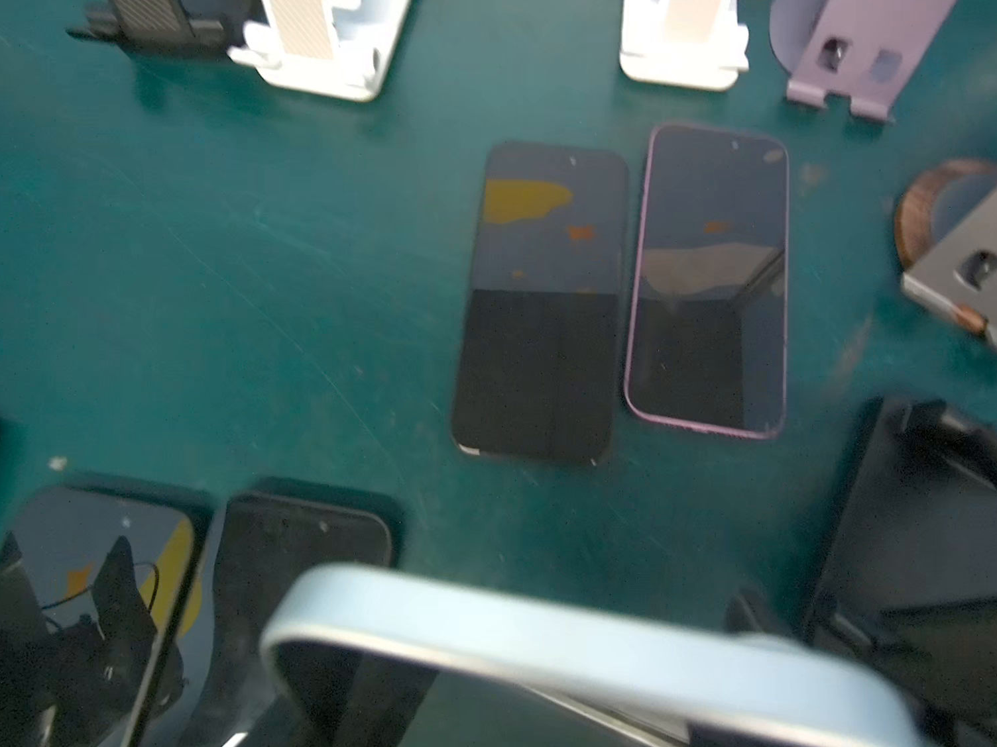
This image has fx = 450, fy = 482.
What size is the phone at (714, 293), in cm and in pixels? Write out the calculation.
Real span ≈ 15.5 cm
Edges: (701, 431), (730, 130)
Span in the image = √((730 - 701)² + (431 - 130)²) = 302 px
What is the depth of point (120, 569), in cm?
17.3
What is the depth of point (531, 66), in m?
0.251
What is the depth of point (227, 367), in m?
0.200
